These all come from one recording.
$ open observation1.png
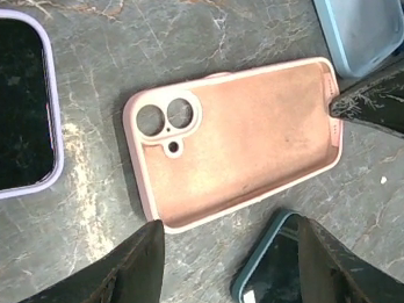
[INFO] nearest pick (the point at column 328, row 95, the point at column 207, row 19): the point at column 207, row 19
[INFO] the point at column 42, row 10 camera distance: 20.8 centimetres
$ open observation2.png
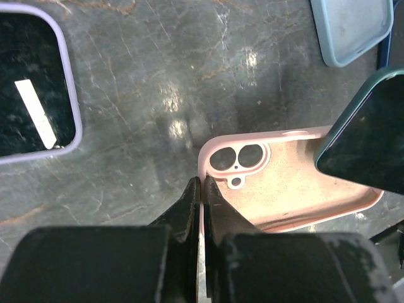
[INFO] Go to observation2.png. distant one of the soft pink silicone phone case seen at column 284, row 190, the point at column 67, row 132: the soft pink silicone phone case seen at column 284, row 190
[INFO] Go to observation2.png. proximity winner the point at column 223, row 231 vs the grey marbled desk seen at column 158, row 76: the point at column 223, row 231
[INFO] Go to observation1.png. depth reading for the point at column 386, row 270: 37.5 centimetres
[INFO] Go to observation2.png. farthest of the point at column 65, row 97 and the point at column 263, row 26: the point at column 263, row 26
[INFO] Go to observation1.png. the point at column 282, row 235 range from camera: 28.7 centimetres
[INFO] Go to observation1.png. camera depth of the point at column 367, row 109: 29.0 centimetres
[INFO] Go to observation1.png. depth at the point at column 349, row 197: 33.7 centimetres
